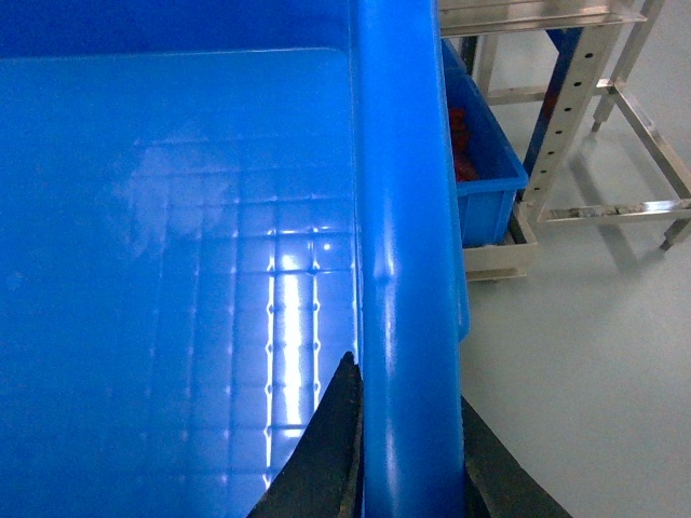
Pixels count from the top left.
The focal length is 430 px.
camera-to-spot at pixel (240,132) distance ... 265 mm.
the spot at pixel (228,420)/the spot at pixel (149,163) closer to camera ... The spot at pixel (228,420).
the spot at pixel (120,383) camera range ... 225 mm.
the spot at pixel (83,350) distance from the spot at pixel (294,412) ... 120 mm.
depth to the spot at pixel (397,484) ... 67 mm.
